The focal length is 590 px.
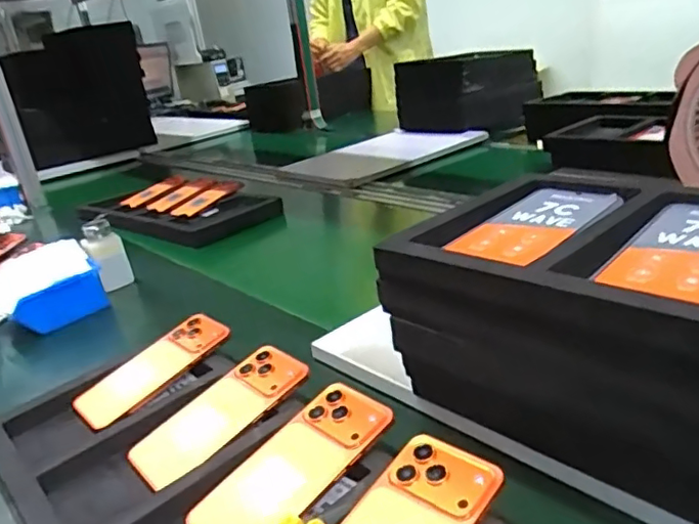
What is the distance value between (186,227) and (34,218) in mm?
546

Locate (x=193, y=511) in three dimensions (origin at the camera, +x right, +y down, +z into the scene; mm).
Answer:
(-116, 186, 439)

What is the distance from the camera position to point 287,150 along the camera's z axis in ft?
6.67

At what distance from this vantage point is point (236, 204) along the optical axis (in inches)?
47.81

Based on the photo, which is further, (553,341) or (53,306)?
(53,306)

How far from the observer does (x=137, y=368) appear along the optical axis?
63.1cm

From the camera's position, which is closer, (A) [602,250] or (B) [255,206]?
(A) [602,250]

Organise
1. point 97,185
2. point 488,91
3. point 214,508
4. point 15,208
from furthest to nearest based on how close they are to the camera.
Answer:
1. point 97,185
2. point 488,91
3. point 15,208
4. point 214,508

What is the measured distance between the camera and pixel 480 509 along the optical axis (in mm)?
372

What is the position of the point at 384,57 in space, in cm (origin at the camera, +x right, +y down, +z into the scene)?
(13.6, -79.6, 228.8)

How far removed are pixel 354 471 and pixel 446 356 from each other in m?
0.11

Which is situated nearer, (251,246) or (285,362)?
(285,362)

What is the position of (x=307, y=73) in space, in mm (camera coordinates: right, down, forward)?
(-148, -665, 2069)

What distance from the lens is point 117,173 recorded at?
1.92 meters

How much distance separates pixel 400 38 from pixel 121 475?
2066 millimetres

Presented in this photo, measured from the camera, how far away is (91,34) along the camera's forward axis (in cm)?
187.6

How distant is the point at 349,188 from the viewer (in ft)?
4.19

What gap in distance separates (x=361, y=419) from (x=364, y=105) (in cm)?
212.7

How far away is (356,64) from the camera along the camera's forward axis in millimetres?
2283

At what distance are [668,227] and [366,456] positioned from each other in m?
0.28

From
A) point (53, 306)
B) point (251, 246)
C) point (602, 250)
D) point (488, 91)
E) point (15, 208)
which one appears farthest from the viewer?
point (488, 91)

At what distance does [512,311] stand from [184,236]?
2.778 feet

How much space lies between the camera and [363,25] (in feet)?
7.66
